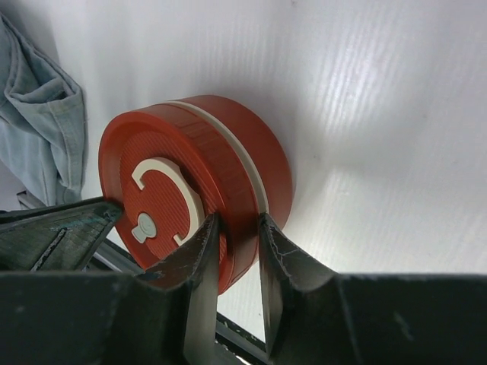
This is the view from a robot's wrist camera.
Report fingertip-to-blue-grey cloth seen at (41, 100) range.
24 cm

